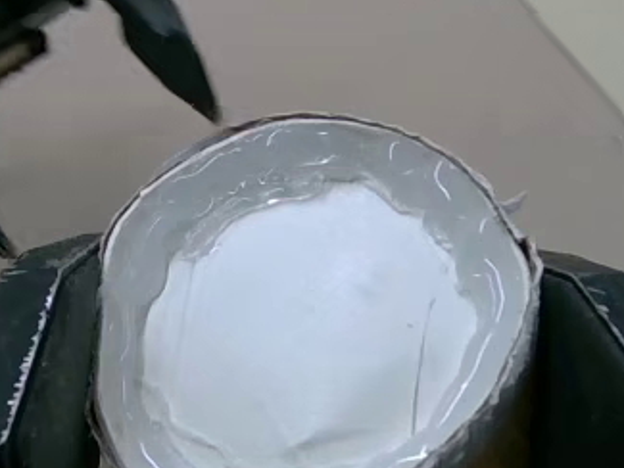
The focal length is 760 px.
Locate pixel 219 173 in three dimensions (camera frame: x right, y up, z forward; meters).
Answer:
(-0.012, 0.008, 0.100)

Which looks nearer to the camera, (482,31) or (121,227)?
(121,227)

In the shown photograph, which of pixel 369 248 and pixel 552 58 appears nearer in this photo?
pixel 369 248

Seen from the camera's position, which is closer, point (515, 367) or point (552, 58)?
point (515, 367)

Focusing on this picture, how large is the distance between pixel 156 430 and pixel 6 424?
2.5 centimetres

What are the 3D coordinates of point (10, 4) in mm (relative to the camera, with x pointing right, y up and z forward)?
(-96, 73, 234)

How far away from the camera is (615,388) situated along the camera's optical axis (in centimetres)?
7.1

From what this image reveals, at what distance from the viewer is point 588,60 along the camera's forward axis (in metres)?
0.452

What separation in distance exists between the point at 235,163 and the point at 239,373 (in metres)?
0.029

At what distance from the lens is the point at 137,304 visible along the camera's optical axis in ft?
0.304

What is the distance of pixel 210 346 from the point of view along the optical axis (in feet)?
0.292

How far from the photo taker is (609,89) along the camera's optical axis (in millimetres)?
434

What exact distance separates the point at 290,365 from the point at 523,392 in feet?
0.083

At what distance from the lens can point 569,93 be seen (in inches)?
17.13

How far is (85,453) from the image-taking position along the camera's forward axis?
0.272 ft

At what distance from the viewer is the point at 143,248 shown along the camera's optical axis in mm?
96

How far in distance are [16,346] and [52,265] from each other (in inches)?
0.73

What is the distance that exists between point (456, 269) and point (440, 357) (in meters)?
0.012

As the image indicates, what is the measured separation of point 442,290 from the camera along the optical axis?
89 mm

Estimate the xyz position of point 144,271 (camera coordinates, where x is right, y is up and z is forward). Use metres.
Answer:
(-0.021, -0.005, 0.095)
